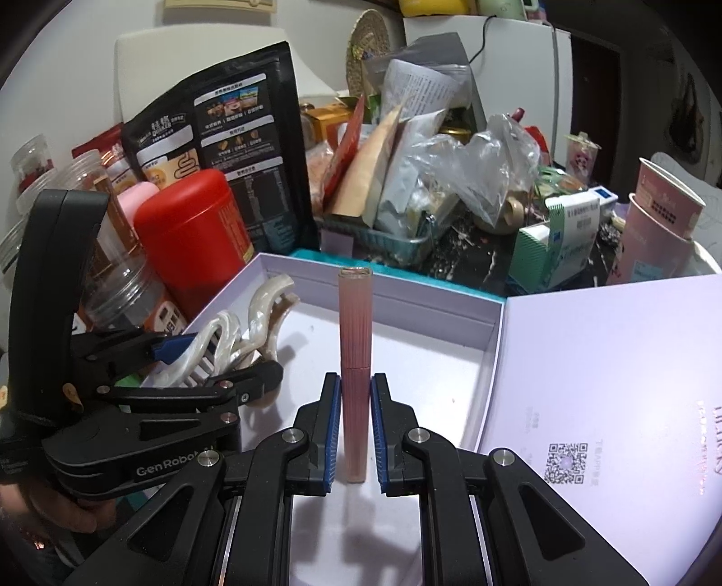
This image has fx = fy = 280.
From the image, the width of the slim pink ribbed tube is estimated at 12 millimeters.
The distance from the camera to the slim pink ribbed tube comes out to 109 millimeters.
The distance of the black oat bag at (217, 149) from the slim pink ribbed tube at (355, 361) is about 276 millimeters.
